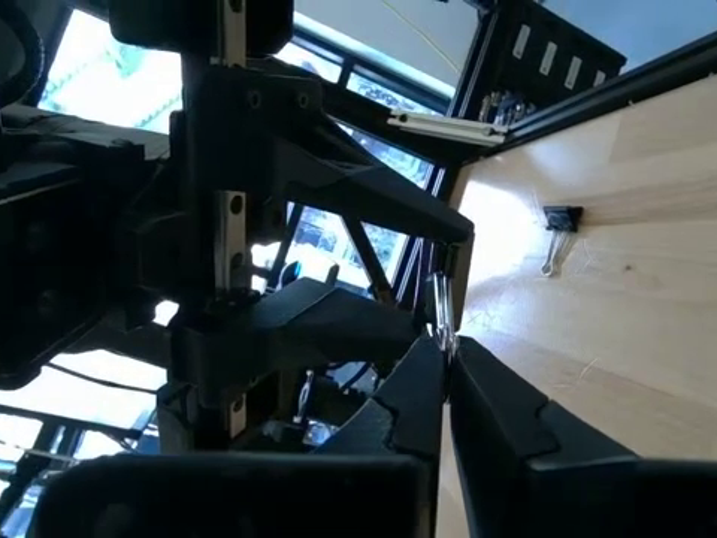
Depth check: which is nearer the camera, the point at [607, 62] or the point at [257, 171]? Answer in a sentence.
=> The nearer one is the point at [257, 171].
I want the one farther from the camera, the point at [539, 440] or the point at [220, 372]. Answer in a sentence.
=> The point at [220, 372] is more distant.
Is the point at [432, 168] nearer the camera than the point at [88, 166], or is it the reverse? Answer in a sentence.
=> The closer one is the point at [88, 166].
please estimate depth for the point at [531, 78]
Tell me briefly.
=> 0.625 m from the camera.
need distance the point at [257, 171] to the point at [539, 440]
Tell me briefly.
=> Roughly 0.106 m in a straight line.
